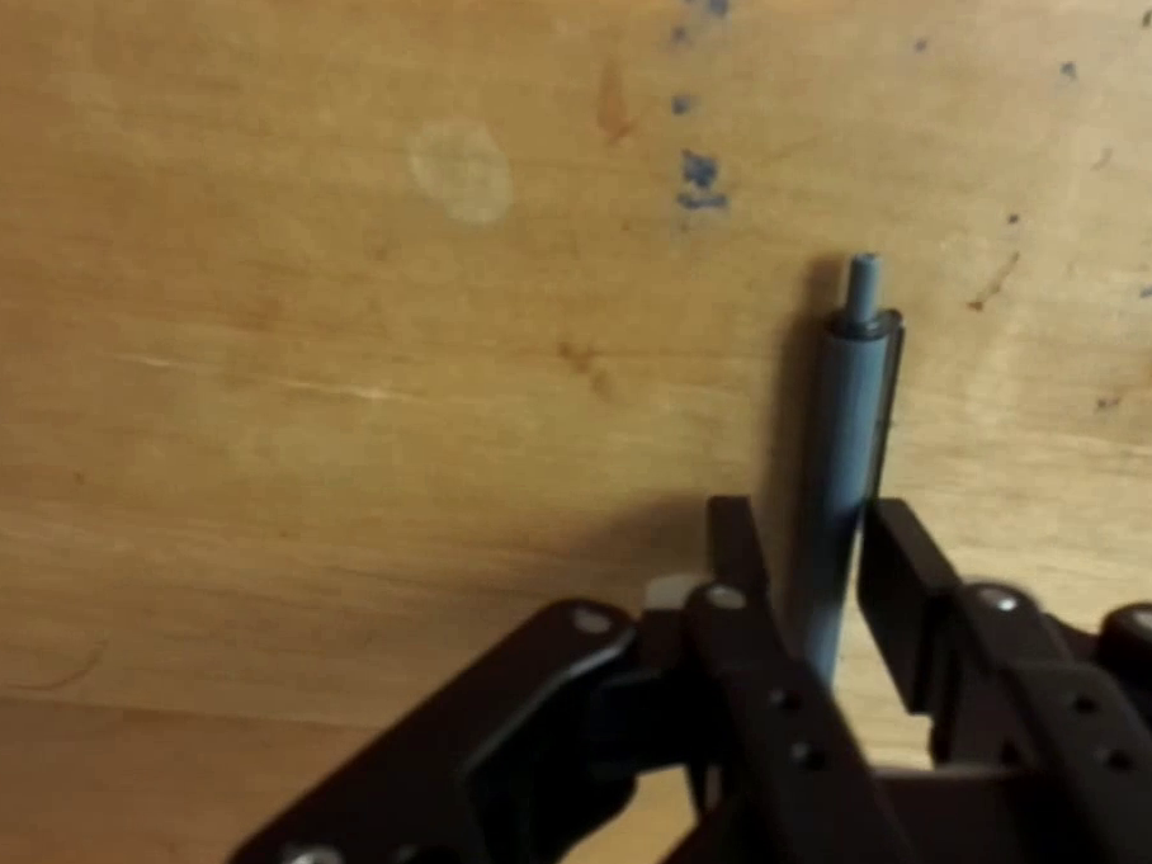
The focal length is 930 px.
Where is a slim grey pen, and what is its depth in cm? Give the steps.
Location: (859, 357)
Opposite edges: (803, 460), (878, 473)
Apparent size = √((878 - 803)² + (473 - 460)²) = 76 px
Actual size ≈ 1.3 cm
Depth = focal length × actual size / apparent size = 930 × 1.3 / 76 = 15.9 cm
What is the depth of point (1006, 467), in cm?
17.3
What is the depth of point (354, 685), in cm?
19.2
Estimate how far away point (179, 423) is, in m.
0.160
